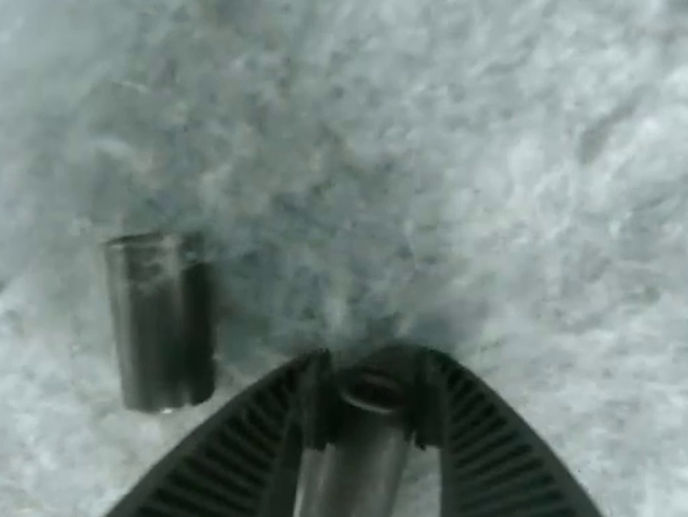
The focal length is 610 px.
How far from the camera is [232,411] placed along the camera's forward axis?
0.102 m

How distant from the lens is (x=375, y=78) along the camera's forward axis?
11.4cm

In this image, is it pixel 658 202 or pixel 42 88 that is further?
pixel 42 88

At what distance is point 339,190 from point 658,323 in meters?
0.064

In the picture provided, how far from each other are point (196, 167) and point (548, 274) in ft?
0.239

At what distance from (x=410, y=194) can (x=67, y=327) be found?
0.084 metres

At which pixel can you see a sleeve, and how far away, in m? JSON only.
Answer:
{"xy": [352, 479], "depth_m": 0.110}

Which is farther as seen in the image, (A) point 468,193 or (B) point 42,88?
(B) point 42,88

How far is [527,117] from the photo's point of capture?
0.107 meters

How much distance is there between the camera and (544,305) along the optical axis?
0.369ft

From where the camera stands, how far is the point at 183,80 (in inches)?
4.90

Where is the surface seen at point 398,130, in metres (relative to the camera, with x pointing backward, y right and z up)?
(-0.114, 0.010, 0.024)

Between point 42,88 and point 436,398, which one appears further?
point 42,88

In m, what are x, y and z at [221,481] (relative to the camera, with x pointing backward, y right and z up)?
(-0.089, -0.017, -0.032)

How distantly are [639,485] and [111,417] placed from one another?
0.113 metres

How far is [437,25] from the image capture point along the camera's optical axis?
109 mm

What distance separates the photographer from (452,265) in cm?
11.6

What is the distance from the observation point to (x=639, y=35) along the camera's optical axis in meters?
0.100
